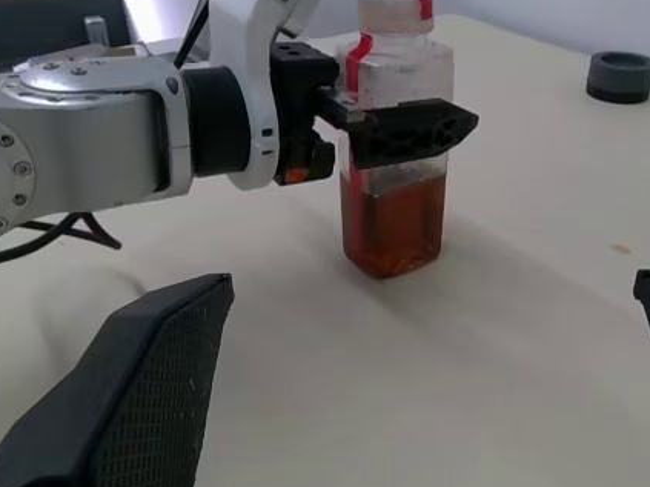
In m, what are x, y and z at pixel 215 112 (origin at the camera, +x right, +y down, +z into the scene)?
(-0.045, -0.054, 0.257)

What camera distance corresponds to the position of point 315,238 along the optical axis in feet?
1.316

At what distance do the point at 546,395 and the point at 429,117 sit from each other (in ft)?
0.465

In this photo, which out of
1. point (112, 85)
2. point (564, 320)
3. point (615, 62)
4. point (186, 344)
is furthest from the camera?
point (615, 62)

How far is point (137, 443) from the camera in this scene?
0.223 feet

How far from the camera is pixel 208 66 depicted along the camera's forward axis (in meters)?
0.277

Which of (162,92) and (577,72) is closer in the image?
(162,92)

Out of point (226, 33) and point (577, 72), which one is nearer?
point (226, 33)

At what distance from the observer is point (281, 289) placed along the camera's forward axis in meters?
0.359

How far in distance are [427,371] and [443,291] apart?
64 millimetres

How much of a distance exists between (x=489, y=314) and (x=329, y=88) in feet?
0.492

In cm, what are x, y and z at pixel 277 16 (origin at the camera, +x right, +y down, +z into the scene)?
(-1.9, -9.2, 24.5)

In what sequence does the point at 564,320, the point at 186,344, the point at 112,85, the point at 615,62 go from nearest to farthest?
the point at 186,344 < the point at 112,85 < the point at 564,320 < the point at 615,62

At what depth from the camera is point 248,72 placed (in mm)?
252

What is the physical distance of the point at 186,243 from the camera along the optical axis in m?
0.406

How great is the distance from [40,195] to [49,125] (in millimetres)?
28

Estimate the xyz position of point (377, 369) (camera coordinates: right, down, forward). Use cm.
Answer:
(2.6, 6.3, 30.1)

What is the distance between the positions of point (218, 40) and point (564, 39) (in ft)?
1.943

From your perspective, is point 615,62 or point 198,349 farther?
point 615,62

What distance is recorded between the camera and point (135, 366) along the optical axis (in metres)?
0.070

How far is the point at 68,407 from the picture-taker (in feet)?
0.214

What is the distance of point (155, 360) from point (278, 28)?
0.203m

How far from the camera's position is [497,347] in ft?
1.011
